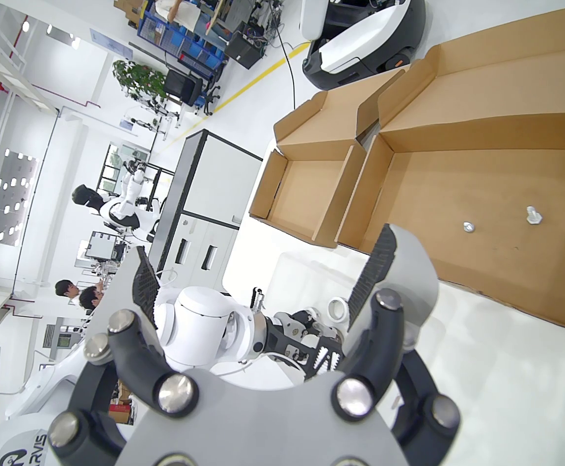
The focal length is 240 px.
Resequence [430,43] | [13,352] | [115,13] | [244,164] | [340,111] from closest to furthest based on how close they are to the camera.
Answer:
[340,111] < [244,164] < [430,43] < [115,13] < [13,352]

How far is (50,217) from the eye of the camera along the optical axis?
185.00 inches

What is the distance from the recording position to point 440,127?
1.154 feet

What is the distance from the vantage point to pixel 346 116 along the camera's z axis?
584 mm

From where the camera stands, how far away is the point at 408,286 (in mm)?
78

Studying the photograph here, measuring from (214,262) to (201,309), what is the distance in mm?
888

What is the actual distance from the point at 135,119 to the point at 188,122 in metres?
1.637

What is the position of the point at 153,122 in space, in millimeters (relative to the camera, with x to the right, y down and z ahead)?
(-2975, -2525, 5163)

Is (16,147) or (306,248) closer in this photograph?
(306,248)

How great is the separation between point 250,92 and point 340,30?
1.957 meters

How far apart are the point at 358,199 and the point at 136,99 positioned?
6217 mm

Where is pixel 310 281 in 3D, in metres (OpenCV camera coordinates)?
(0.059, 0.114, 0.548)

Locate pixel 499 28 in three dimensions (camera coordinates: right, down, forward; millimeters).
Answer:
(374, -350, 374)

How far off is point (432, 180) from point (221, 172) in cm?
86.5

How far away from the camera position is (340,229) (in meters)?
0.434

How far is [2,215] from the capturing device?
421.0 cm

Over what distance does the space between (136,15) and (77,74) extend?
6.955 ft

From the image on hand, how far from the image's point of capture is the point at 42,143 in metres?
4.529

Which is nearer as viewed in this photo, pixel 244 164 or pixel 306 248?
pixel 306 248

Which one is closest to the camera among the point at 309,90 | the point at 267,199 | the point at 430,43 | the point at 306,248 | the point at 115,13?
the point at 306,248

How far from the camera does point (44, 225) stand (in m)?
4.649

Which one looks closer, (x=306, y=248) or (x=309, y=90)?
(x=306, y=248)

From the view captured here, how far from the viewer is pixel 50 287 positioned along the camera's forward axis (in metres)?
4.813
